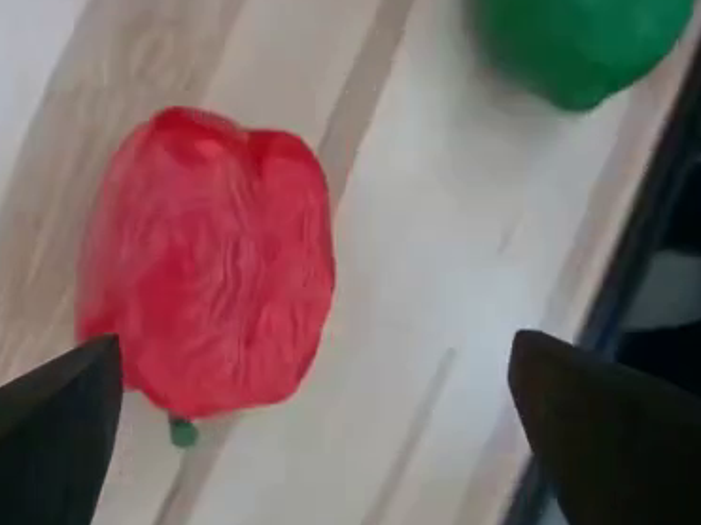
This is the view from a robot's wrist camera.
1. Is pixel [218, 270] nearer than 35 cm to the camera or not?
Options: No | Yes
Yes
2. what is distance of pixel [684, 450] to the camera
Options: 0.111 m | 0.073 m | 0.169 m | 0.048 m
0.073 m
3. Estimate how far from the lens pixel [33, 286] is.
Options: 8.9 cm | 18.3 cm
18.3 cm
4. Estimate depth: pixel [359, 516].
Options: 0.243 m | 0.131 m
0.243 m
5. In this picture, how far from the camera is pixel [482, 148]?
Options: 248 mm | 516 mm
248 mm
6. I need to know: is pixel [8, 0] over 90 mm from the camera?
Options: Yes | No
Yes
